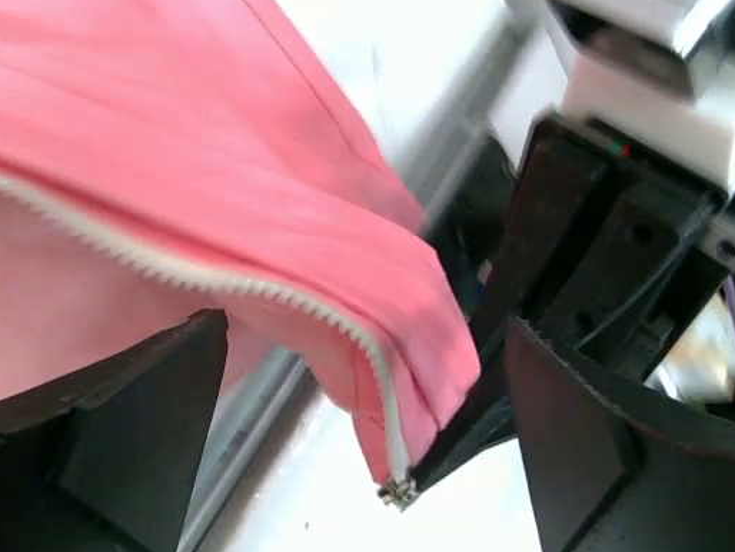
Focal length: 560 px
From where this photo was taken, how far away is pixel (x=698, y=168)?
Its depth is about 6.2 in.
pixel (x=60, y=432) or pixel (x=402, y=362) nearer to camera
Looks like pixel (x=60, y=432).
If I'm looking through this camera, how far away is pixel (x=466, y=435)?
7.4 in from the camera.
